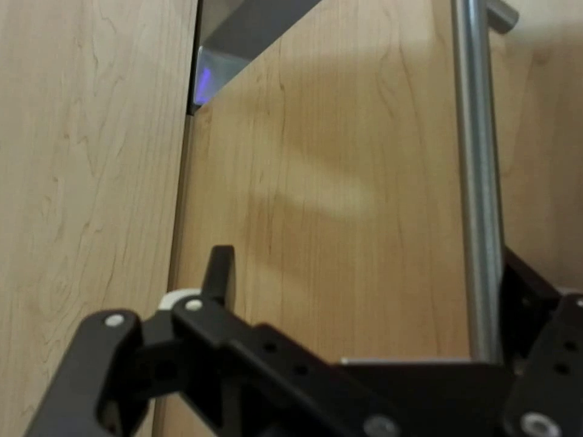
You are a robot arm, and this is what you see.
| the spot at (x=173, y=344) depth value | 4.3 inches |
| the taller wood panel at pixel (x=35, y=213) camera range | 14.7 inches |
| the spot at (x=44, y=60) range from camera | 15.7 inches |
| range the spot at (x=173, y=344) to the taller wood panel at pixel (x=35, y=213) | 12.8 inches |
